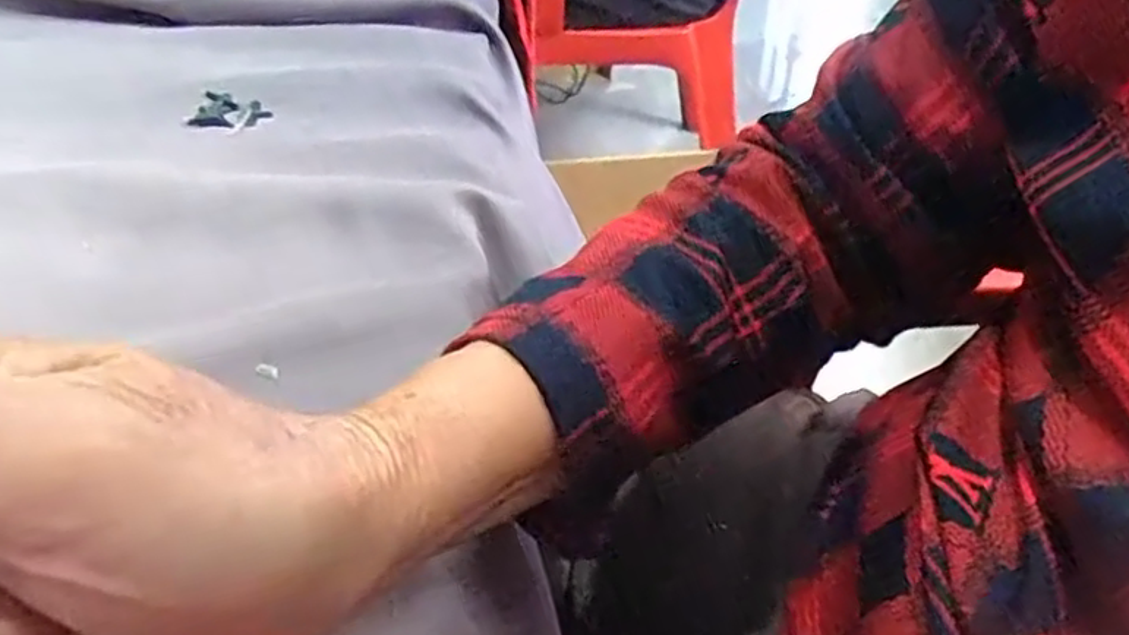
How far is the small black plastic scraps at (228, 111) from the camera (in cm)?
42.1
